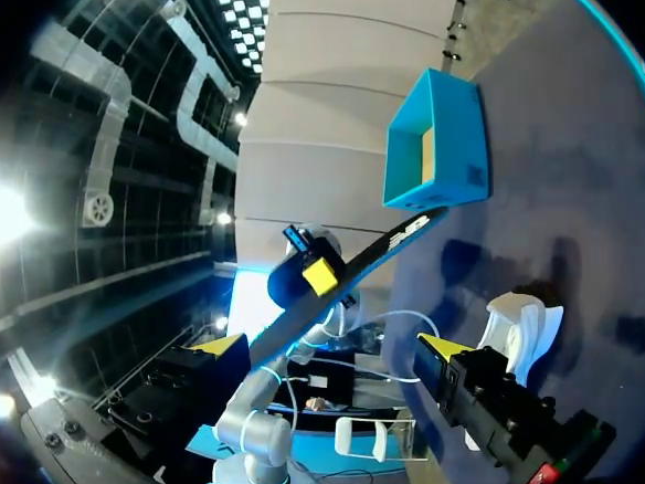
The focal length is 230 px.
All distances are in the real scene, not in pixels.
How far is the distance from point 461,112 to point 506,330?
1.443 feet

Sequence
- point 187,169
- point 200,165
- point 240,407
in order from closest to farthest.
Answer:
point 240,407
point 187,169
point 200,165

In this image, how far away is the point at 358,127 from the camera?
1.82m

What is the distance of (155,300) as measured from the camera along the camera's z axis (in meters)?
4.04

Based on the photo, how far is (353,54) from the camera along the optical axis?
5.536 feet

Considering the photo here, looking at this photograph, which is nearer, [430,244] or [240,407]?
[240,407]

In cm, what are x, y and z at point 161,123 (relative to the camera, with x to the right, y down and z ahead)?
(-325.0, -242.3, 340.3)

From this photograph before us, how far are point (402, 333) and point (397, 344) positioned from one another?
0.07 m

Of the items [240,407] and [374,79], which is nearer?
[240,407]

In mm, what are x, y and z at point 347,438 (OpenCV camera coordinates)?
(206, 1795, 1566)

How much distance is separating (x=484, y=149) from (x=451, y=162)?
0.11 m

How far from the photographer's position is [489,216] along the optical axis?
38.5cm

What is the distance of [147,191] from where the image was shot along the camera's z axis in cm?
356.0

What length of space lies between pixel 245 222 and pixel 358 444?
2.63 m

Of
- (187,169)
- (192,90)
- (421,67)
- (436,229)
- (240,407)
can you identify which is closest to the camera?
(240,407)

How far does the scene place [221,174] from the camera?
5.73 metres

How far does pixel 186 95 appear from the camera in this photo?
11.636 ft

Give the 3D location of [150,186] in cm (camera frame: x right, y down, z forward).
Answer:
(-342.8, -115.0, 361.9)

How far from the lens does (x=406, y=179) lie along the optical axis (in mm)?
747

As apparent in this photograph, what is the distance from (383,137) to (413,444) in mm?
2866

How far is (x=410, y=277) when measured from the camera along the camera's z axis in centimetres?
79.6

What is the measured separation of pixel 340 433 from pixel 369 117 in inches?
115.30
